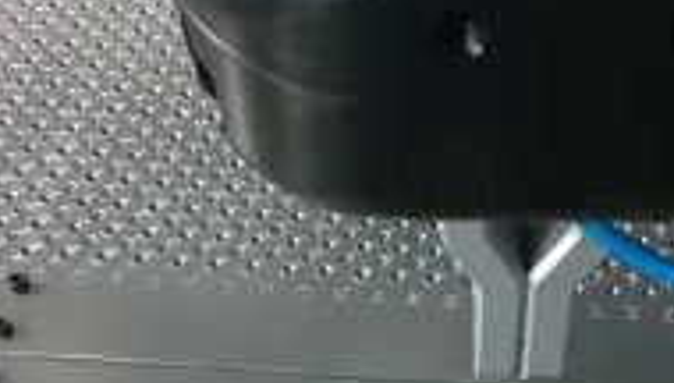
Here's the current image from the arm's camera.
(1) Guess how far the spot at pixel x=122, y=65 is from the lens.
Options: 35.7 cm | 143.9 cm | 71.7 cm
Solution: 71.7 cm
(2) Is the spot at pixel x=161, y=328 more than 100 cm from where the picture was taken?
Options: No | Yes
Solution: No
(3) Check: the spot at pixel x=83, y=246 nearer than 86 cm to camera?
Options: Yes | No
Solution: Yes
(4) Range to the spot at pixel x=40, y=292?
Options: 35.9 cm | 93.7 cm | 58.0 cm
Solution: 58.0 cm
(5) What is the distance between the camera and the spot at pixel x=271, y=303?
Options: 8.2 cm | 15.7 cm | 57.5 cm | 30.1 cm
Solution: 57.5 cm
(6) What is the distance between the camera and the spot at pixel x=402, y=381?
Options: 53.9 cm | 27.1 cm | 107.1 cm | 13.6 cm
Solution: 53.9 cm
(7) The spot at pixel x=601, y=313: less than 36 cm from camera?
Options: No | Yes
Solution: No
